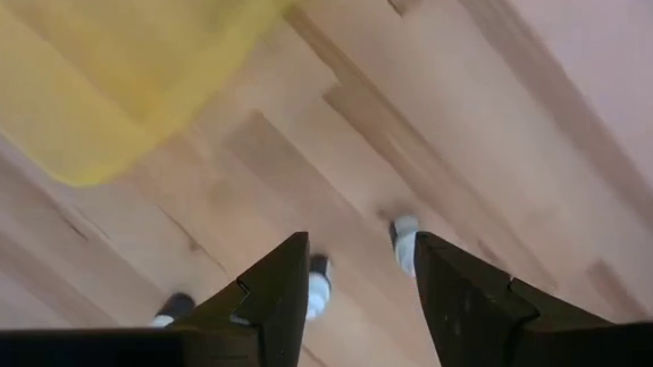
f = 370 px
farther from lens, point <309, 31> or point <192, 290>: point <192, 290>
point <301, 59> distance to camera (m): 0.20
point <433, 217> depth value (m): 0.22
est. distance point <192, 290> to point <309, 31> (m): 0.18
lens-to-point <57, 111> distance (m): 0.22
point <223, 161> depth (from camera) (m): 0.22
